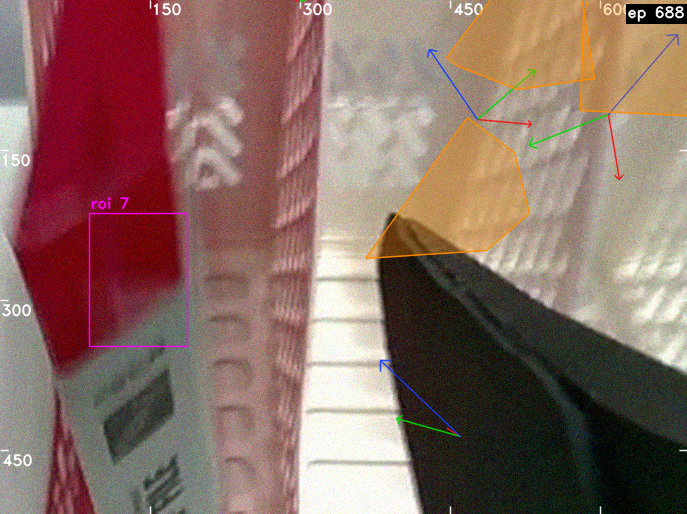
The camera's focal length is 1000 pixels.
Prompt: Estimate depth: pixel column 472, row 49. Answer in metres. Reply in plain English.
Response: The z-distance from the camera to pixel column 472, row 49 is 0.393 metres.

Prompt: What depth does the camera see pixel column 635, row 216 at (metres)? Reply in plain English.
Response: Judging by eye, pixel column 635, row 216 is 0.468 metres from the camera.

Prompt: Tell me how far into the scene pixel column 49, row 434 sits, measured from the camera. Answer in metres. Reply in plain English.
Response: The distance between the lens and pixel column 49, row 434 is 0.418 metres.

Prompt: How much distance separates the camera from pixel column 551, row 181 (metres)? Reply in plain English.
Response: Relative to the camera, pixel column 551, row 181 sits at a depth of 0.344 metres.

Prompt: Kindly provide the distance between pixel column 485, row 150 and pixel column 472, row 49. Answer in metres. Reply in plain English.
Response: Taking depth into account, pixel column 485, row 150 and pixel column 472, row 49 are 0.043 metres apart.

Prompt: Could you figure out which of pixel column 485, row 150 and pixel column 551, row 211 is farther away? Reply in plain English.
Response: Out of pixel column 485, row 150 and pixel column 551, row 211, the one further from the camera is pixel column 485, row 150.

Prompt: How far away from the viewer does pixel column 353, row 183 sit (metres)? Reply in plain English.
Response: From where the picture was taken, pixel column 353, row 183 is about 0.457 metres away.

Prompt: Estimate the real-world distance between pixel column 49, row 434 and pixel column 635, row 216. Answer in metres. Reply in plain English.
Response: distance from pixel column 49, row 434 to pixel column 635, row 216 is roughly 0.274 metres

